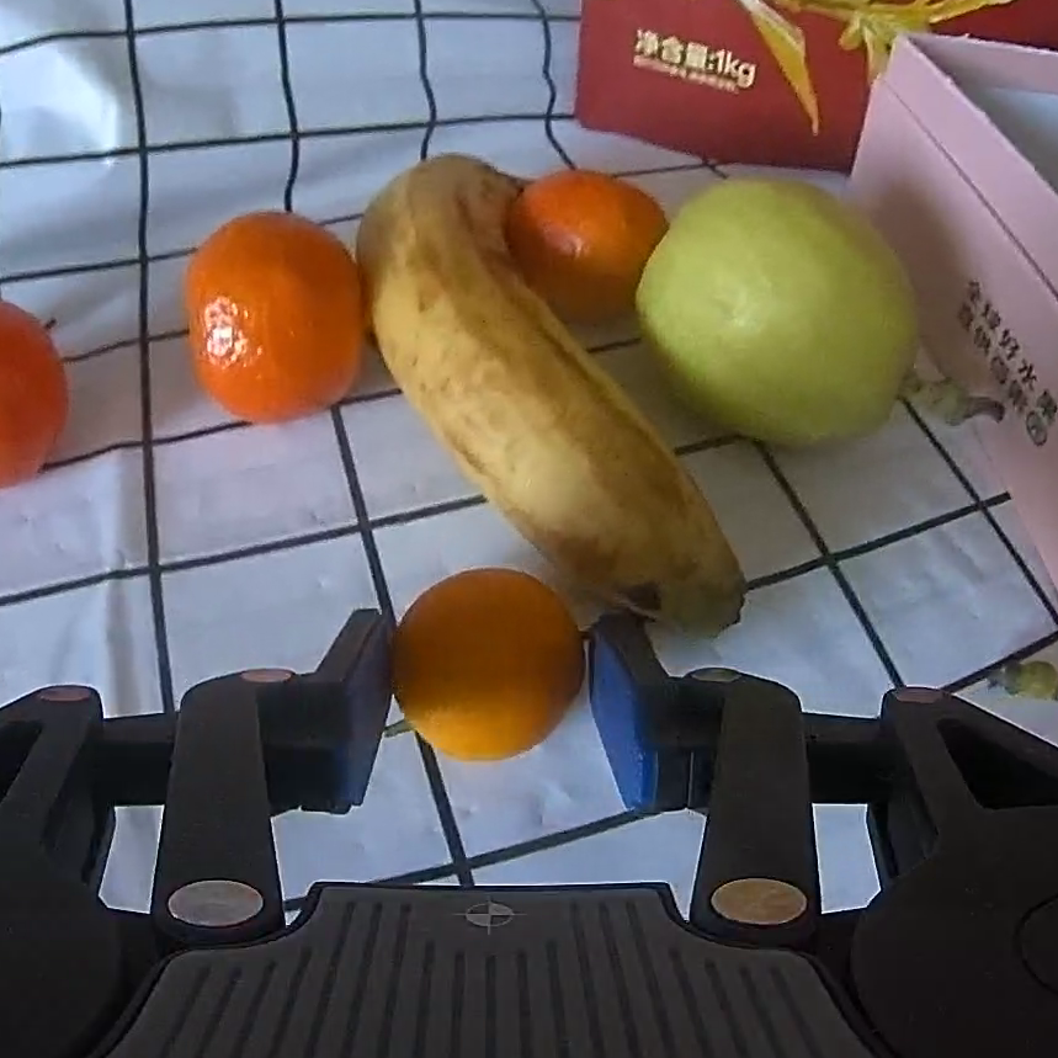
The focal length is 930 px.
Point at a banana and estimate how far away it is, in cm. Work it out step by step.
Pixel: (538, 386)
Edge pixels: (458, 464), (609, 374)
Apparent size = sqrt((609 - 458)**2 + (464 - 374)**2) = 176 px
Actual size ~ 3.5 cm
Distance from the camera = focal length * actual size / apparent size = 930 * 3.5 / 176 = 18.5 cm
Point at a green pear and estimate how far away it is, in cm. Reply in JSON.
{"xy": [777, 310], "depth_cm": 18.2}
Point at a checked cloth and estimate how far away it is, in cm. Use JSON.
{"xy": [14, 115], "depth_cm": 23.9}
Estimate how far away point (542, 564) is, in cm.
19.3
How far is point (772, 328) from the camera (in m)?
0.183
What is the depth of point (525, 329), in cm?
18.7
